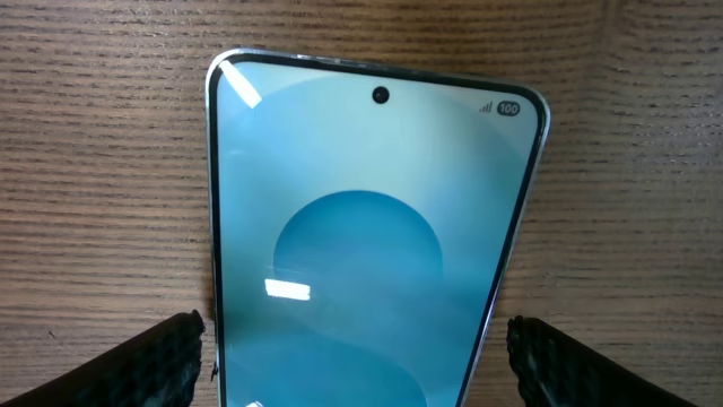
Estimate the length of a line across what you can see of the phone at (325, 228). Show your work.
True span ≈ 7.4 cm
Edge pixels: (211, 228), (515, 228)
Span in pixels = 515 - 211 = 304 px
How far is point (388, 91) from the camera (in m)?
0.077
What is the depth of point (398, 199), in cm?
8.5
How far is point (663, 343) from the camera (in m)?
0.110
